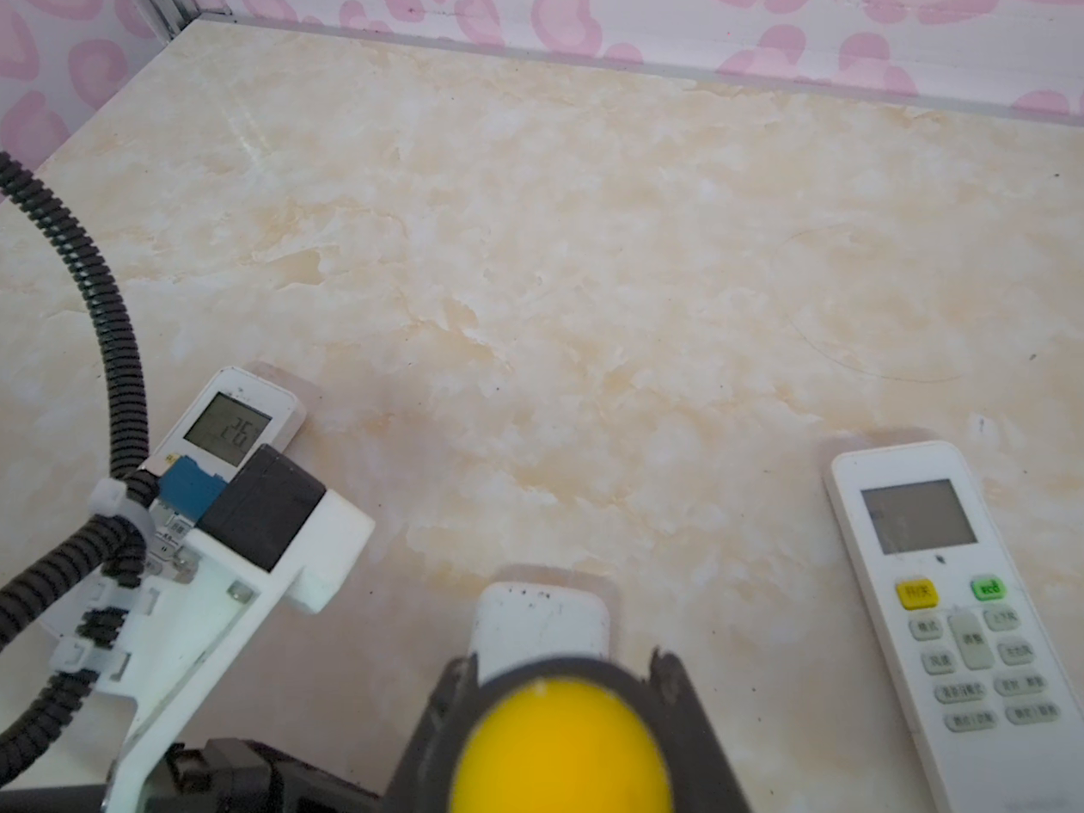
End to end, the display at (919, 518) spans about 0.04 metres.
